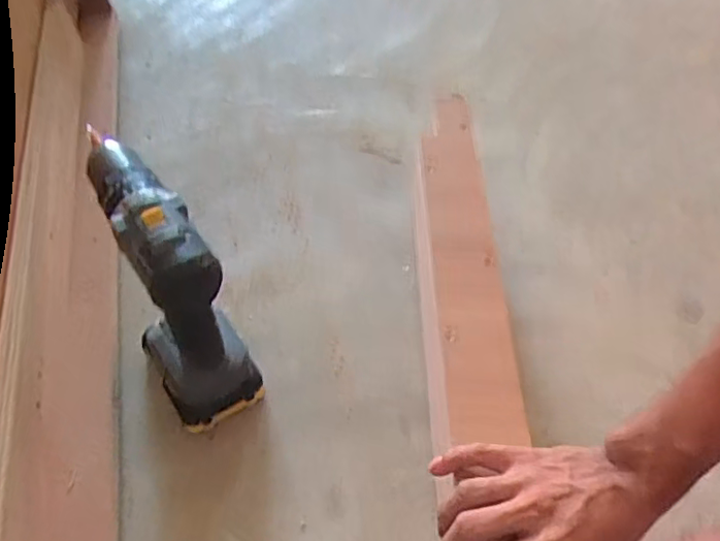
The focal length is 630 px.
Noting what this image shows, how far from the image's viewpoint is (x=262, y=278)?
0.675 m

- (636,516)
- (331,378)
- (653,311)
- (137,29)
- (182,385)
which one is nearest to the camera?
(636,516)

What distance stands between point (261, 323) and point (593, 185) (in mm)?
439

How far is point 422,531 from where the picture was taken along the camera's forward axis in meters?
0.525

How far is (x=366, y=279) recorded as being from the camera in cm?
68.2

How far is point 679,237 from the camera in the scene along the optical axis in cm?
74.5

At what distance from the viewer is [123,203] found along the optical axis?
1.476 feet

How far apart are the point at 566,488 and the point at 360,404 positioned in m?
0.216

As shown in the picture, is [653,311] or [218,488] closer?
[218,488]

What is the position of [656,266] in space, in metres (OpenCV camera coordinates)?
(0.333, -0.004, 0.714)

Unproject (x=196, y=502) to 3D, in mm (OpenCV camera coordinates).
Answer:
(-137, 194, 532)

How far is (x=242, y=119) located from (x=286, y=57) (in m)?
0.210

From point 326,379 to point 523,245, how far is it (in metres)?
0.269

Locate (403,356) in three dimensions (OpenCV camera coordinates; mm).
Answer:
(42, 83, 609)

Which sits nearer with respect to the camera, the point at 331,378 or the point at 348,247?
the point at 331,378

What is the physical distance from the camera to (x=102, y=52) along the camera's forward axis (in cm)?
86.4

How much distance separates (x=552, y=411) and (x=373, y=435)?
0.578ft

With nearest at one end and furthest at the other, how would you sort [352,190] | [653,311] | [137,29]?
[653,311], [352,190], [137,29]

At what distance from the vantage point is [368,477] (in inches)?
21.68

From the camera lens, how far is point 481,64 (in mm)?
1115

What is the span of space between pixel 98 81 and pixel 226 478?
0.571 m

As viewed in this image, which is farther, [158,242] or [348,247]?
[348,247]

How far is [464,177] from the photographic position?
26.95 inches
